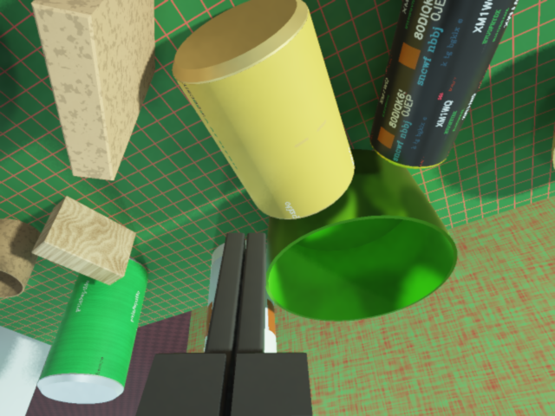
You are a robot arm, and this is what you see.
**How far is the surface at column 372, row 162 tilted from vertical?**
roughly 7°

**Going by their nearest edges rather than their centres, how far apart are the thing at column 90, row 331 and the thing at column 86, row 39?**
roughly 7.9 inches

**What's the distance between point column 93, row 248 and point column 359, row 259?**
roughly 9.6 inches

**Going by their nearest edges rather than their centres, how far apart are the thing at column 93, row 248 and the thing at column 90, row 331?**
roughly 0.7 inches

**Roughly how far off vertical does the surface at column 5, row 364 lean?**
roughly 0°

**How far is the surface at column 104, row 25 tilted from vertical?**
roughly 0°

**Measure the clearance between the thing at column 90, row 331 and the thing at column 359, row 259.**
roughly 5.5 inches

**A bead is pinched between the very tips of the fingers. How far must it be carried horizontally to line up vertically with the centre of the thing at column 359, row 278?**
roughly 5.7 inches

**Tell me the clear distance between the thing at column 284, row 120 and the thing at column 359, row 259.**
roughly 0.3 inches

